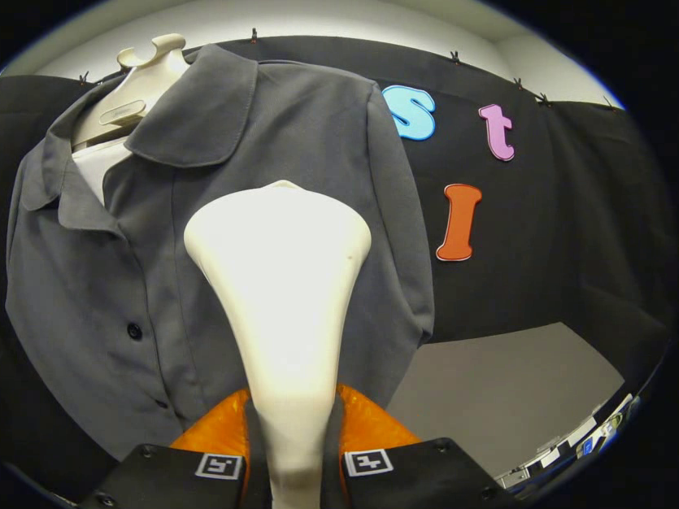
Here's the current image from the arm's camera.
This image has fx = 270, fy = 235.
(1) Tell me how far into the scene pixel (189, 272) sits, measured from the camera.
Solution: 16.9 cm
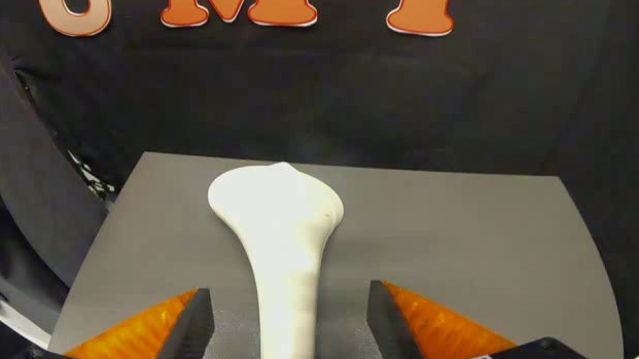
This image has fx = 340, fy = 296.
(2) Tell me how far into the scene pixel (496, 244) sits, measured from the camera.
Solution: 31.6 cm
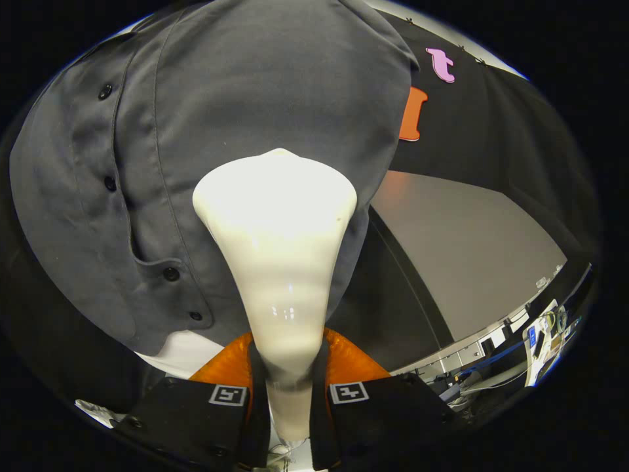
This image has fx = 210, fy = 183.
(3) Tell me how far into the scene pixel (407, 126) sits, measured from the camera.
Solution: 78.7 cm
